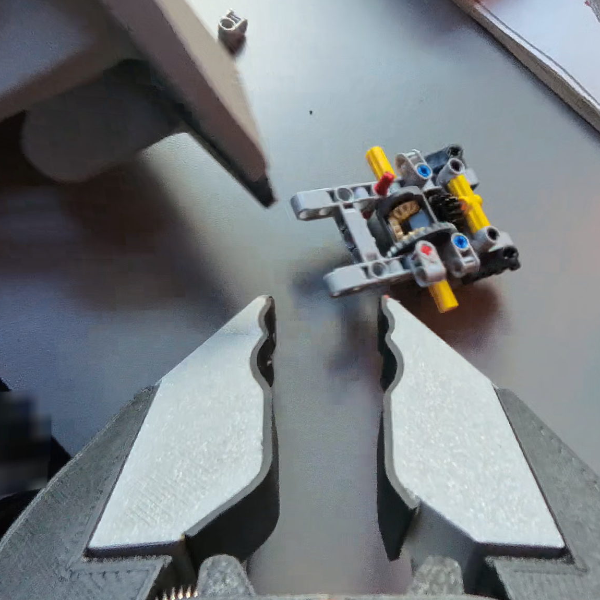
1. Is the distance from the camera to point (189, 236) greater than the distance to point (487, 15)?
no
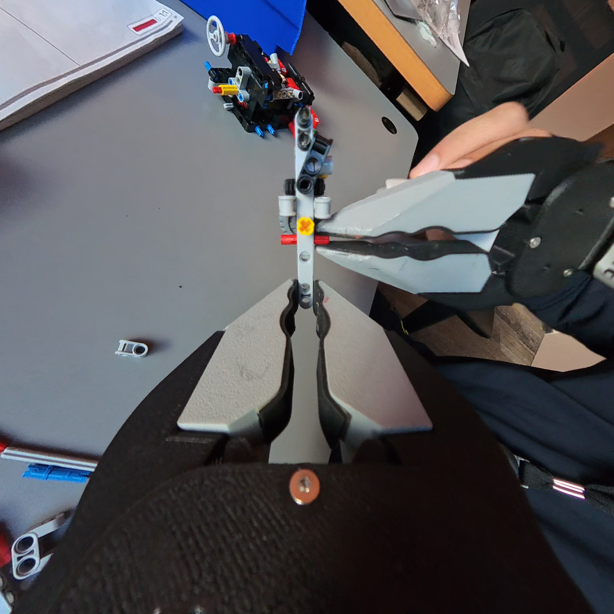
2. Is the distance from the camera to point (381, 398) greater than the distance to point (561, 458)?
no
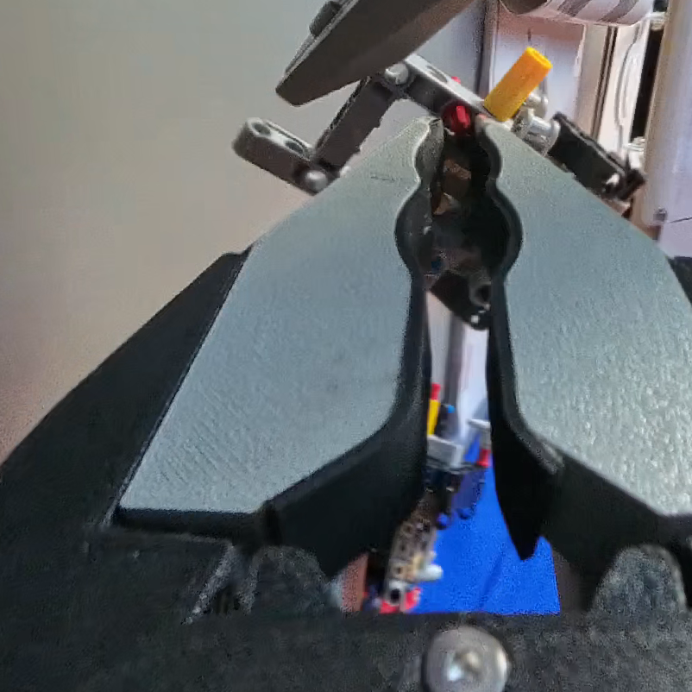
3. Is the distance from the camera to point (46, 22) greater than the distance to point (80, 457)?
yes
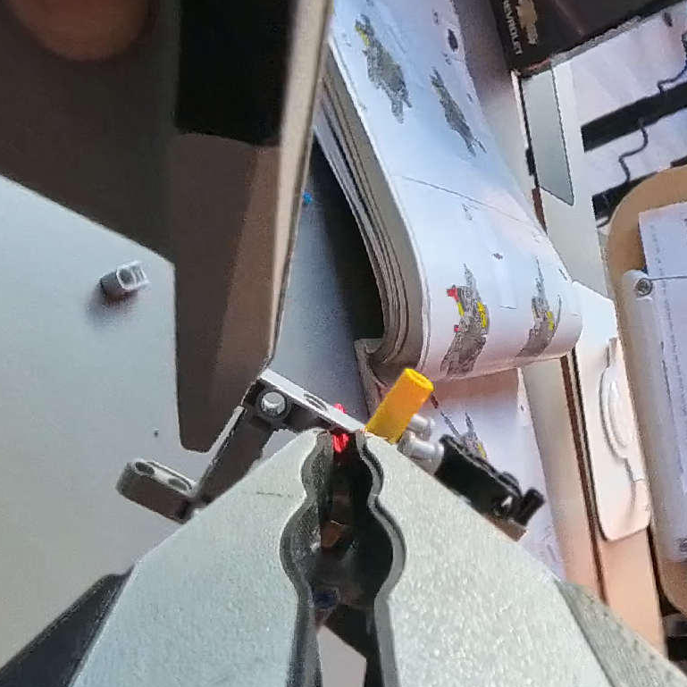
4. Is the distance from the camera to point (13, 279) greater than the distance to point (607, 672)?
yes
